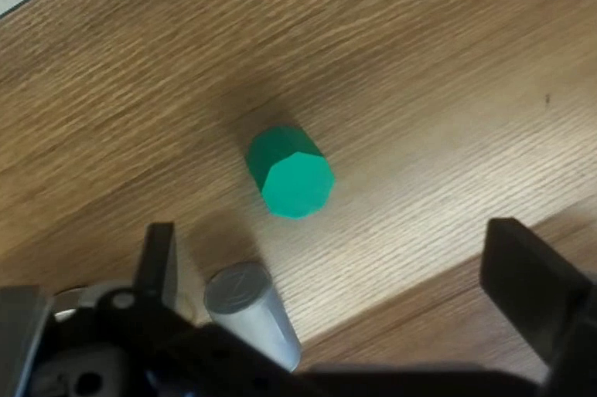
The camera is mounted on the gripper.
Actual length of the green block at pixel (287,163), please.
approximately 53mm
Camera-to-green block at pixel (287,163) range?
approximately 283mm
What gripper opening do I need for the green block at pixel (287,163)?
approximately 36mm
